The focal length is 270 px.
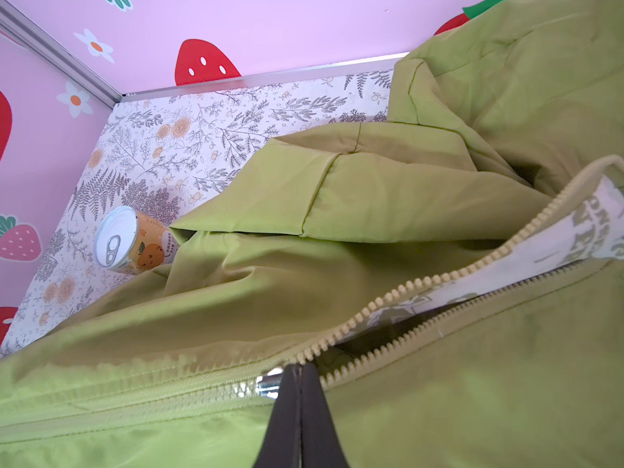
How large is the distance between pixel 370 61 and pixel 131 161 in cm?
41.9

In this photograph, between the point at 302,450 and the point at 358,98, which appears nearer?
the point at 302,450

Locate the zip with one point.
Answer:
[442,279]

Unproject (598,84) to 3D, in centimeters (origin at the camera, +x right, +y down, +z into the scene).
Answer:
(21.0, -10.3, 20.6)

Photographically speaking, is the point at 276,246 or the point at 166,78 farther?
the point at 166,78

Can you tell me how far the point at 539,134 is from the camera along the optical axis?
0.21 meters

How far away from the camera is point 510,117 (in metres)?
0.22

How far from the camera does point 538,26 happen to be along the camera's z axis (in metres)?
0.22

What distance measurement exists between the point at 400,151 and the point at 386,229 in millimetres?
77

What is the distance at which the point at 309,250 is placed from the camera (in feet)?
0.62

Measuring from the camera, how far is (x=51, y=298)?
427 mm

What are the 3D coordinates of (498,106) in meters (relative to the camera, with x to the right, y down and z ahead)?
(0.150, -0.097, 0.224)

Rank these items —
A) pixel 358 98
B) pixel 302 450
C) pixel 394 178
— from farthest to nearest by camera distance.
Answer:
pixel 358 98 → pixel 394 178 → pixel 302 450

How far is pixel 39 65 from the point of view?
0.48m

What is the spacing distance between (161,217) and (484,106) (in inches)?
16.03

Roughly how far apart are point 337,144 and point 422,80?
0.286ft

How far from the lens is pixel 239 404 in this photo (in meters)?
0.12

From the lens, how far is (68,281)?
42.4 centimetres
